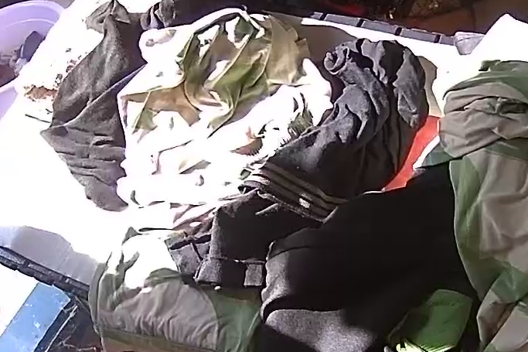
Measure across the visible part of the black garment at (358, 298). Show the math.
Real size ≈ 19.5 cm
Opposite edges: (261, 319), (465, 276)
Size in pixels = √((465 − 261)² + (319 − 276)²) = 208 px
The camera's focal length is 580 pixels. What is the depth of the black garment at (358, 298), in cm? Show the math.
Distance from the camera = focal length × real size / size in pixels = 580 × 19.5 / 208 = 54.4 cm
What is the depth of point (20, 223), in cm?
64.4
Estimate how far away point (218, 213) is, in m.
0.589
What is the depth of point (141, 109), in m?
0.671
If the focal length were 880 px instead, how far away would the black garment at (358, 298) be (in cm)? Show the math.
Distance from the camera = focal length × real size / size in pixels = 880 × 19.5 / 208 = 82.5 cm
